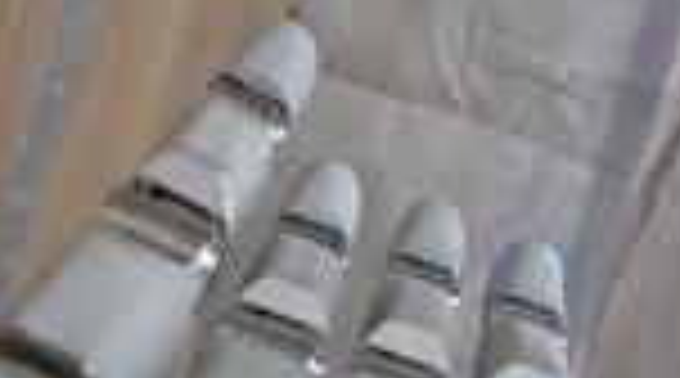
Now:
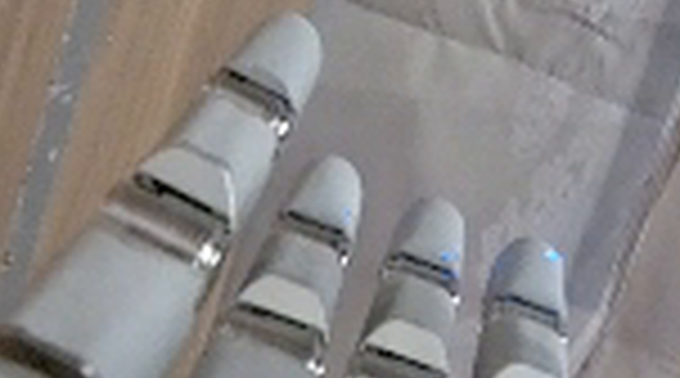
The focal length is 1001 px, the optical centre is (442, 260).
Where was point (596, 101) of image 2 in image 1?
[562, 161]
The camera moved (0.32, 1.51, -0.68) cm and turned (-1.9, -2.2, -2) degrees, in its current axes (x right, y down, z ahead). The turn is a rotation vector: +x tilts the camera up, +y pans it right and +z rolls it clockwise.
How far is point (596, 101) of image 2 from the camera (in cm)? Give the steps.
Same point in image 1: (562, 161)
Lens distortion: small, but non-square pixels can throw off triangulation
Depth ≈ 52.0 cm
